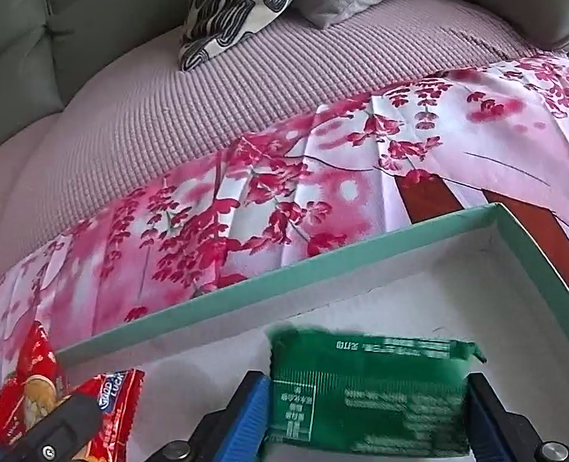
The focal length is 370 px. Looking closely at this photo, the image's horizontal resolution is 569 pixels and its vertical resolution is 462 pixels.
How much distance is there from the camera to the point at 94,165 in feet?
1.13

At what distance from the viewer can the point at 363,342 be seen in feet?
0.38

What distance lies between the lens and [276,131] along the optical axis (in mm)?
280

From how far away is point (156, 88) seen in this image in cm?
39.2

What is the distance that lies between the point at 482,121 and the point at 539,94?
0.07 m

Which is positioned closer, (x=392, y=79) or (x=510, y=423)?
(x=510, y=423)

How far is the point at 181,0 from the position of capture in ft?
2.17

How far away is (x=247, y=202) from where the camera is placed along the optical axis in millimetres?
232

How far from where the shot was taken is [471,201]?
184 mm

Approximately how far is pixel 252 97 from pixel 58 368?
0.26 m

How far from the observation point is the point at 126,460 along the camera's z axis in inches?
5.65

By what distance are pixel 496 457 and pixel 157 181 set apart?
291 millimetres

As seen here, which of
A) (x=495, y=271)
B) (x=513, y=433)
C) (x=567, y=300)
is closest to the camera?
(x=513, y=433)

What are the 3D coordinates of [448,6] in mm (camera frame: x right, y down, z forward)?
(184, -293, 372)

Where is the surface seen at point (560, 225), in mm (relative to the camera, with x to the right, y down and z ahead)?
(143, -7, 156)

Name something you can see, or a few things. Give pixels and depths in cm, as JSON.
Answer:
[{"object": "red packet", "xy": [113, 397], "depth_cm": 14.9}, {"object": "box", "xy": [295, 277], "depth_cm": 15.4}, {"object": "green snack packet", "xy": [367, 397], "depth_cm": 10.6}]

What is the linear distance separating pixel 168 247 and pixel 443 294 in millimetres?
169

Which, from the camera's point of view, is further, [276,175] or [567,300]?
[276,175]
